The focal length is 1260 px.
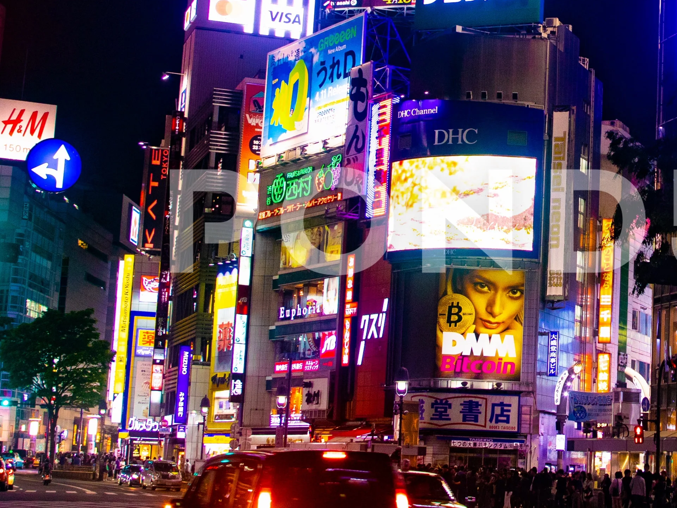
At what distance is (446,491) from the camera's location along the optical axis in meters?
25.0

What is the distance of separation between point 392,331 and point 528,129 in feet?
41.1

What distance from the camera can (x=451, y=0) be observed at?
2690 inches

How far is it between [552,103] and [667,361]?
51.9 ft

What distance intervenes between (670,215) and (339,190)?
146ft

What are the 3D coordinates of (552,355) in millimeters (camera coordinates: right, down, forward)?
(11045, 5278, 64322)

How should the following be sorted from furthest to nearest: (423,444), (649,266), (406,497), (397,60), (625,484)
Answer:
(397,60) → (423,444) → (625,484) → (649,266) → (406,497)

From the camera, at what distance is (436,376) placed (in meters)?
62.3

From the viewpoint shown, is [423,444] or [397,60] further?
[397,60]

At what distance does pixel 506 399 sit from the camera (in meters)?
61.2

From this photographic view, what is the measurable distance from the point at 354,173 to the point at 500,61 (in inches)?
390

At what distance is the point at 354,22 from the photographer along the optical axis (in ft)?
234

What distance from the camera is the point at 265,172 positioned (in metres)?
80.4

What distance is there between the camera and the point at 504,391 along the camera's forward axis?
61319mm

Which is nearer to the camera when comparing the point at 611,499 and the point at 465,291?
the point at 611,499

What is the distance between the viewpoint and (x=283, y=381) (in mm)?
78383

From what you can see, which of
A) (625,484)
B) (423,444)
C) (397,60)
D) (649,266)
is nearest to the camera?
(649,266)

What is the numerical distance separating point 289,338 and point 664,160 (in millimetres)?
53704

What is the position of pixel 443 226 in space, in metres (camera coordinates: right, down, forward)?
(5.26, -1.35, 62.49)

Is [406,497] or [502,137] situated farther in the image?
[502,137]

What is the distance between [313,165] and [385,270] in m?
10.6

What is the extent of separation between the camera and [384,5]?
77.3m

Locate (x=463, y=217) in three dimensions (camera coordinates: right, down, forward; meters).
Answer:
(6.20, -1.80, 62.13)
